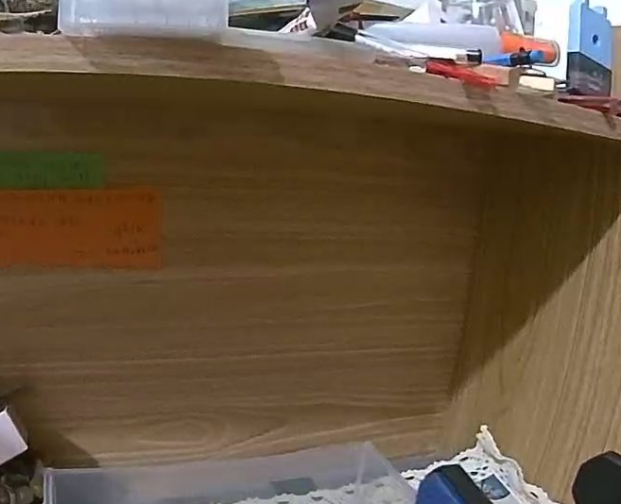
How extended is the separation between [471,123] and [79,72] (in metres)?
0.25

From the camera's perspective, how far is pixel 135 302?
1.471 ft

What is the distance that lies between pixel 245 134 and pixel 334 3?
9.51 inches

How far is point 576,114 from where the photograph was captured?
0.32 m

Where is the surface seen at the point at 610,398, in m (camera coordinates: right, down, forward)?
(0.250, 0.109, 0.419)

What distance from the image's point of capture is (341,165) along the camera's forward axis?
50.3cm

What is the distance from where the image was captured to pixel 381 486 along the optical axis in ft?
1.39

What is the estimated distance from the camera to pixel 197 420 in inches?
19.42

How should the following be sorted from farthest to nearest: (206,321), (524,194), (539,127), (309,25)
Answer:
(524,194)
(206,321)
(539,127)
(309,25)

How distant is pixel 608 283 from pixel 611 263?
0.02 metres

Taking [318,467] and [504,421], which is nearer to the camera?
[318,467]

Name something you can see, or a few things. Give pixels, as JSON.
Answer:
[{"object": "clear bin", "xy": [82, 497]}]

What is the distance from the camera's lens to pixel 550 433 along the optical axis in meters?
0.47

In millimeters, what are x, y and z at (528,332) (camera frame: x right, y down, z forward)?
(205, 69, 509)

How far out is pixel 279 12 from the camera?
25.6 centimetres

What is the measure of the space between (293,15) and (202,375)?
12.98 inches

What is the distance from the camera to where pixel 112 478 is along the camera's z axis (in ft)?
1.22

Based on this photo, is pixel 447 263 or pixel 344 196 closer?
pixel 344 196
